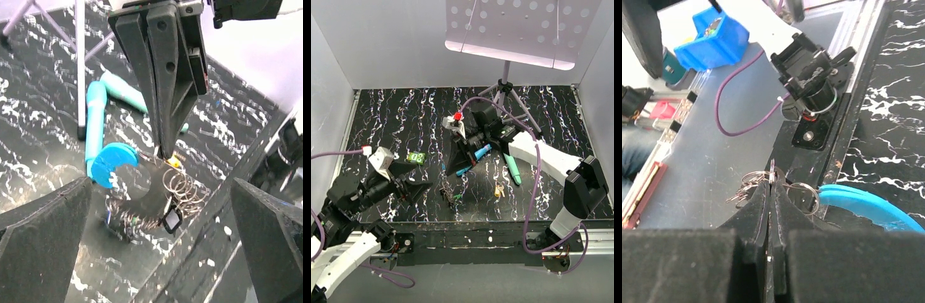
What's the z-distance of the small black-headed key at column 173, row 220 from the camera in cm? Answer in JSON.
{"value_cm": 26.4}
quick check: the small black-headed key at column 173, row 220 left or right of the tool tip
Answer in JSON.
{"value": "right"}
